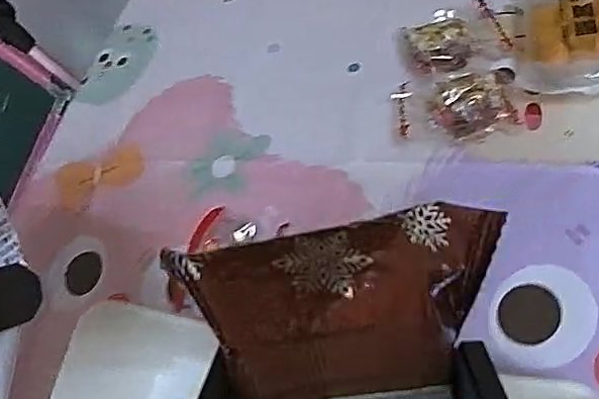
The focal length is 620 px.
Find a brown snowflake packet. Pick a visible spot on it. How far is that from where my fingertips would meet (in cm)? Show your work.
Where the fingertips would meet: pixel (355, 367), depth ≈ 12.9 cm
Brown snowflake packet: pixel (345, 310), depth ≈ 11.1 cm
Ahead = object depth - fingertip depth = 11.1 - 12.9 = -1.8 cm
Right of the fingertips ≈ -0.2 cm
Down from the fingertips ≈ -1.6 cm
Straight-line distance = √(ahead² + right² + down²) = √((-1.8)² + (-0.2)² + (-1.6)²) = 2.4 cm
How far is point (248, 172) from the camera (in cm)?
48.6
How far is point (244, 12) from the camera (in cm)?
59.7
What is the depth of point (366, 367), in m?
0.11
